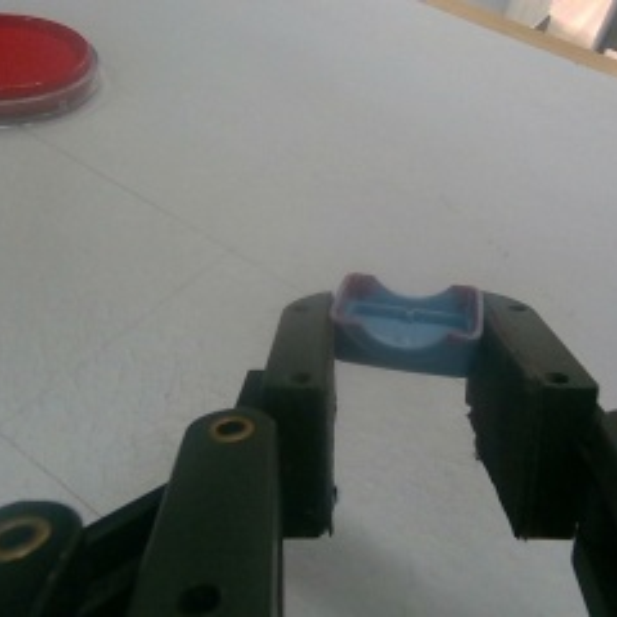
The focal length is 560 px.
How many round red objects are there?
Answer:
There is one round red object, partly in view at the upper left.
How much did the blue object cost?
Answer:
I can't tell the blue object's price from the photo.
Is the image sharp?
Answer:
No, the image looks somewhat soft and grainy.
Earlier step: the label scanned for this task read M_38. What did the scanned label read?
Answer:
M_38
